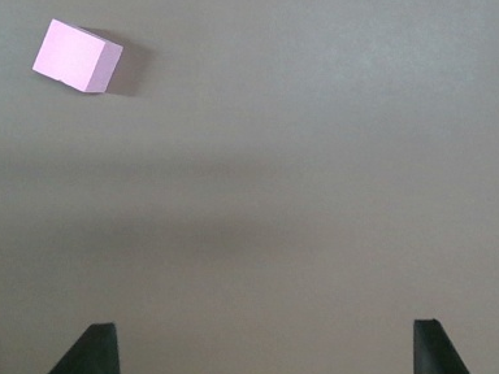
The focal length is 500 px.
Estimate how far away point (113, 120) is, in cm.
60.6
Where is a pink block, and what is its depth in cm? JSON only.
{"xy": [79, 59], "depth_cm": 53.7}
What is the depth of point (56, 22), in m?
0.534
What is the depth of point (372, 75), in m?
0.601
